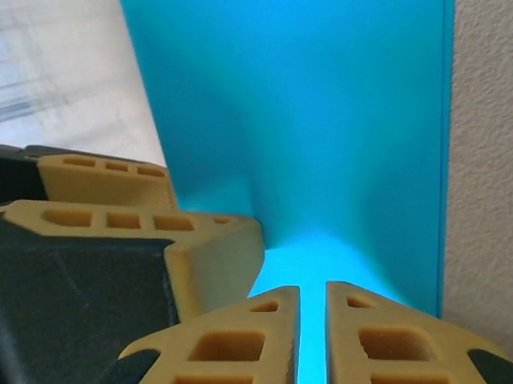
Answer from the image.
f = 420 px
Operator: What is the distance that the fingertips are from the teal paper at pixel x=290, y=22?
A: 61 mm
B: 110 mm
C: 200 mm
Robot: A
